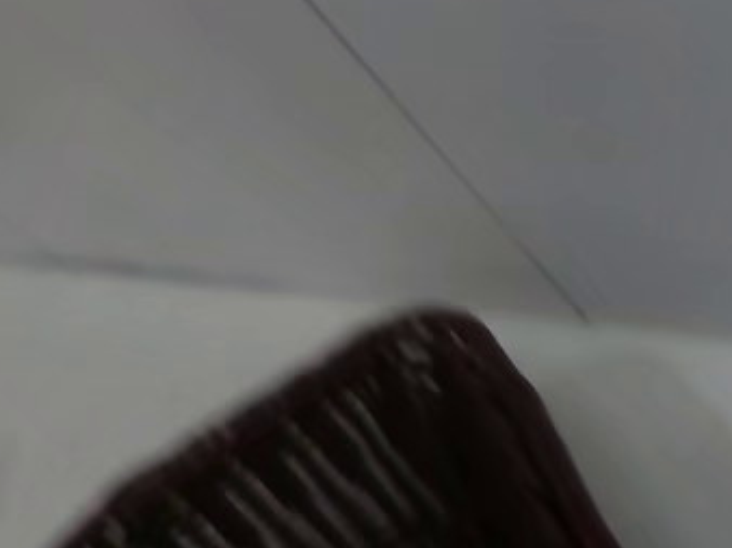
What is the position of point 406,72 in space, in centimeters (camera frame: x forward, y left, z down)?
(40.6, -1.2, -6.3)

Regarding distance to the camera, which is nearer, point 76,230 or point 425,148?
point 425,148

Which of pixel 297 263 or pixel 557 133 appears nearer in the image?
pixel 557 133

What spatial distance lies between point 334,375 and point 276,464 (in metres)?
0.040

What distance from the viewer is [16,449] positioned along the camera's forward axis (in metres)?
0.707

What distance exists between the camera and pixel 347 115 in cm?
45.5

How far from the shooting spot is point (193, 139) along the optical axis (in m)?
0.533

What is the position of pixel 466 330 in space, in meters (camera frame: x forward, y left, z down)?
(0.449, -0.034, 0.019)

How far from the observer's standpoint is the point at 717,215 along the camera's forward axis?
404mm

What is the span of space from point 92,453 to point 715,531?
339 mm

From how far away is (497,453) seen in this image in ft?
1.354

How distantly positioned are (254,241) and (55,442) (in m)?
0.173

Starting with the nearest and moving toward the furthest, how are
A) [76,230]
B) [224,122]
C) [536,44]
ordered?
[536,44]
[224,122]
[76,230]

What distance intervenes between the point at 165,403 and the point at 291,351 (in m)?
0.076

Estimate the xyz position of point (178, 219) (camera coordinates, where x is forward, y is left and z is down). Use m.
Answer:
(0.620, 0.089, -0.026)

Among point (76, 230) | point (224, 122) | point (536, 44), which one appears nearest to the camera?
point (536, 44)

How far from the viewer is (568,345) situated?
1.723ft

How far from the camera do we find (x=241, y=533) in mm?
480

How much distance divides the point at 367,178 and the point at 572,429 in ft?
0.402

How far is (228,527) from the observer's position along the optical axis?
478 millimetres

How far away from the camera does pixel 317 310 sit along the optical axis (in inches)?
24.89

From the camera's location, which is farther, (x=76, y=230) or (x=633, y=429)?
(x=76, y=230)

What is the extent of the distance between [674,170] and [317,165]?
0.159 metres
